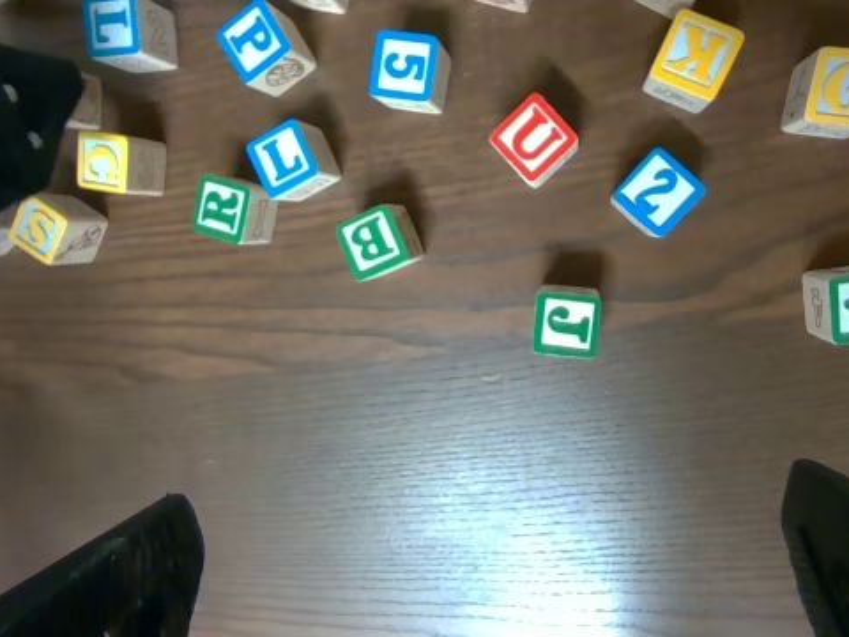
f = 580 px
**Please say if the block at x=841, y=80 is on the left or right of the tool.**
The side of the gripper that the block at x=841, y=80 is on is the right.

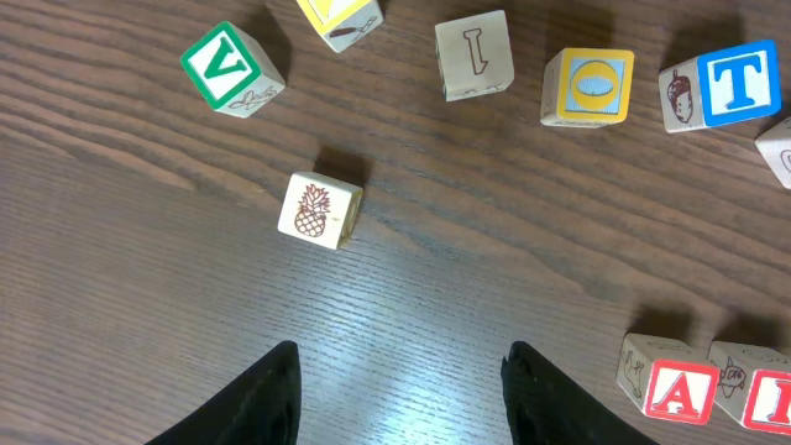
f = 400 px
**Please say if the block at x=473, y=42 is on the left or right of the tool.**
The side of the gripper that the block at x=473, y=42 is on is the right.

